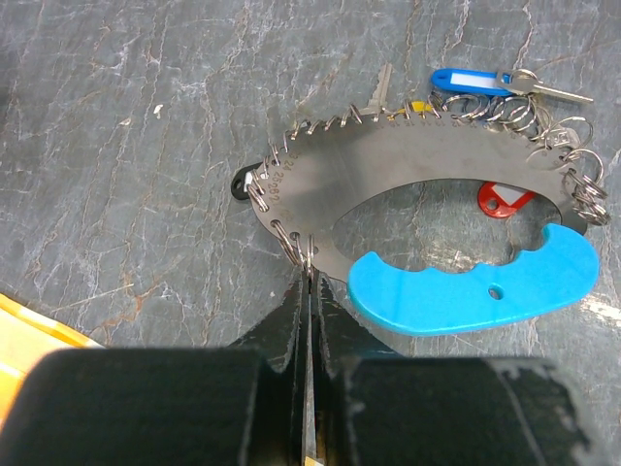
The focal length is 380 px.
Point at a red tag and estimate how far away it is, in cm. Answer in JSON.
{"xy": [501, 201], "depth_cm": 20.4}
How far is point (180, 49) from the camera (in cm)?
27.3
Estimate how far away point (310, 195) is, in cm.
17.3
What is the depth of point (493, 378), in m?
0.032
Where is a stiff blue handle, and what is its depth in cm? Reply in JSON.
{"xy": [430, 301], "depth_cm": 14.2}
